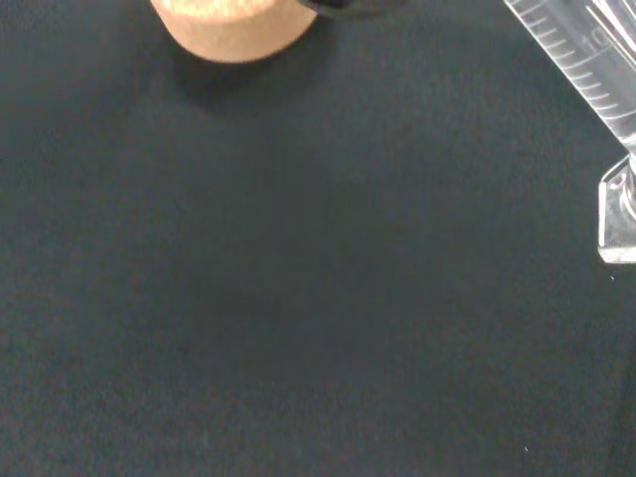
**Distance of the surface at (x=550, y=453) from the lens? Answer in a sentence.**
Its depth is about 215 mm.

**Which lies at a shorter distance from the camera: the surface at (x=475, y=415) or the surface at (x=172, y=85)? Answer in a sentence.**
I'd say the surface at (x=475, y=415).

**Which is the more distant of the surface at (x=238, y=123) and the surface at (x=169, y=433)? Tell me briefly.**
the surface at (x=238, y=123)

